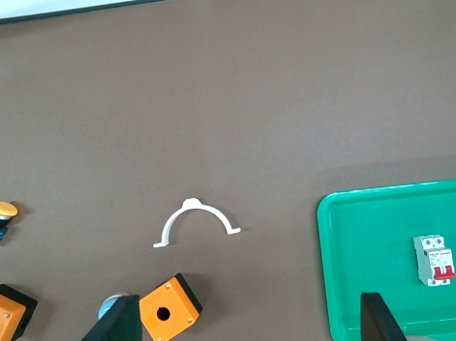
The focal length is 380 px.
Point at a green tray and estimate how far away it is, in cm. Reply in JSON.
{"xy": [368, 226], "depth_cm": 64.9}
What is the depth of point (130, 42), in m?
0.680
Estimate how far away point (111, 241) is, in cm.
66.4
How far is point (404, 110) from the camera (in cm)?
65.5
